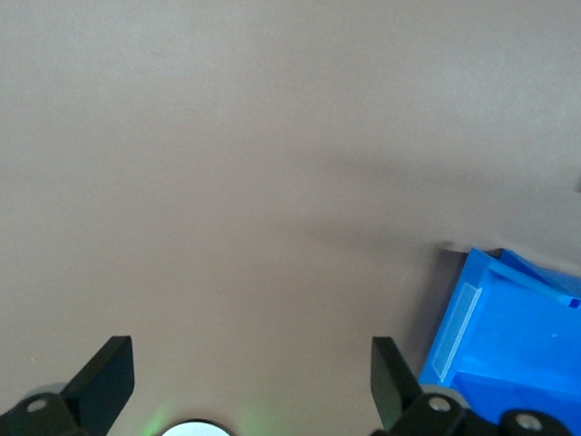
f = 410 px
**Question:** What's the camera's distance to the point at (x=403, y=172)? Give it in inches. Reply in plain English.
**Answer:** The point at (x=403, y=172) sits about 22.3in away.

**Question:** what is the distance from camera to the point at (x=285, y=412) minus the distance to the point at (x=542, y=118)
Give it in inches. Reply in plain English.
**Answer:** That's about 4.5in.

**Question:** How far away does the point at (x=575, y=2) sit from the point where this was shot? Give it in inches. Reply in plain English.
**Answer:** It's 20.3in away.

